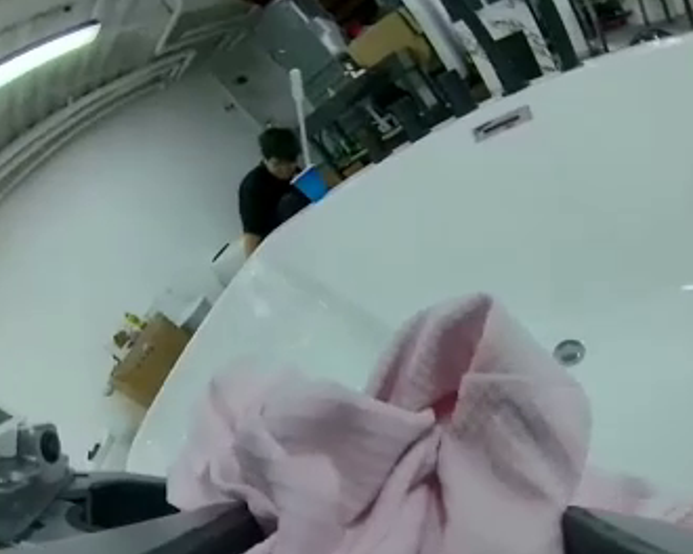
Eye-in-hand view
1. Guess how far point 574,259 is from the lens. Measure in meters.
0.543 m
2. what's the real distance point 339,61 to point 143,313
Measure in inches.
112.9 in
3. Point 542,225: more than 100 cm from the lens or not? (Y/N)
N
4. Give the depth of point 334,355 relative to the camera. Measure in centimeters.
85.1 cm
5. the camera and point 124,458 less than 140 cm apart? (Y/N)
N
